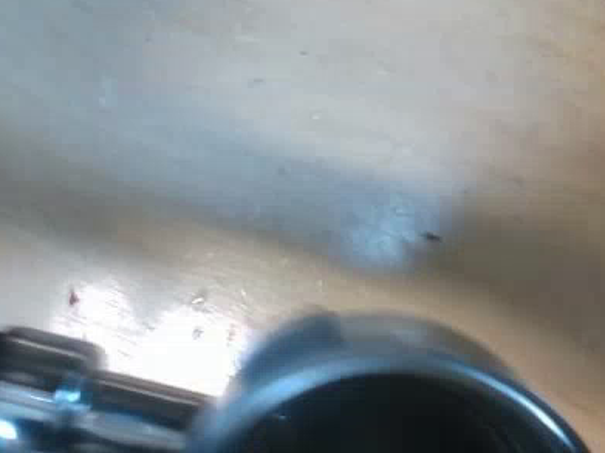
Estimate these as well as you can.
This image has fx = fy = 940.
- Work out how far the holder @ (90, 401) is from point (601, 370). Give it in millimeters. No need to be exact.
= 143
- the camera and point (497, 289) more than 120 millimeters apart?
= Yes
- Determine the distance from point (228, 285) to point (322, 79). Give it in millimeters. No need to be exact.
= 61
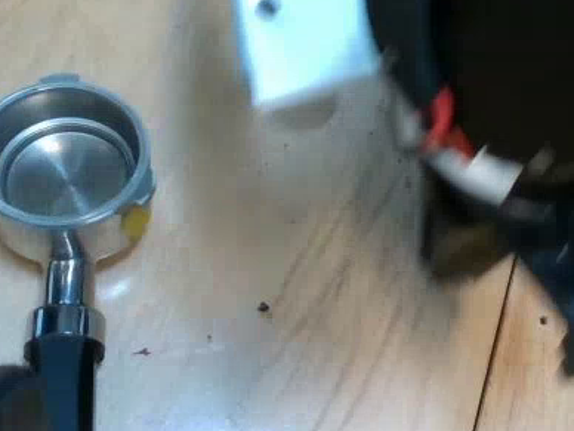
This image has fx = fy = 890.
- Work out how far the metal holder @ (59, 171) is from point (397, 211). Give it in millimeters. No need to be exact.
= 131
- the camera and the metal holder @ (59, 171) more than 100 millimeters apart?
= Yes
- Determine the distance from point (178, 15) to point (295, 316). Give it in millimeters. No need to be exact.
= 141
